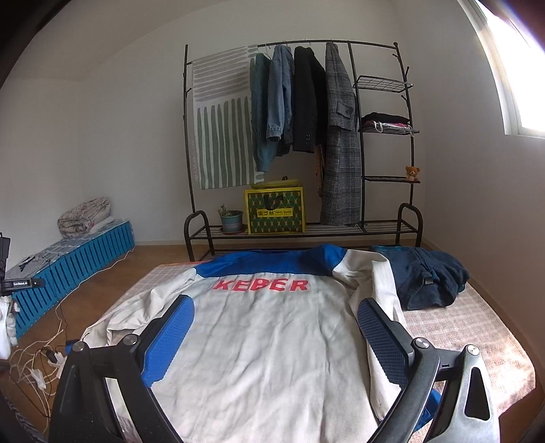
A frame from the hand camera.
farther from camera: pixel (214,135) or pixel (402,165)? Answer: My answer is pixel (402,165).
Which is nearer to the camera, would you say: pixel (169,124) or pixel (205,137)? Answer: Pixel (205,137) is in front.
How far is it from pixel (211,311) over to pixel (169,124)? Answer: Close to 173.1cm.
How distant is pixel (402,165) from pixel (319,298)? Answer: My estimate is 147.6cm.
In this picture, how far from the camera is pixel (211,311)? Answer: 48.9cm, roughly.
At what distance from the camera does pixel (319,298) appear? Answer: It's 49.3cm away.
